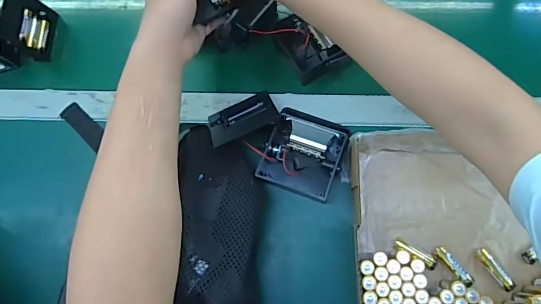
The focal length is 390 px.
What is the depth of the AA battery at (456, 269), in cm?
42.4
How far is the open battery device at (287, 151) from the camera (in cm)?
46.3
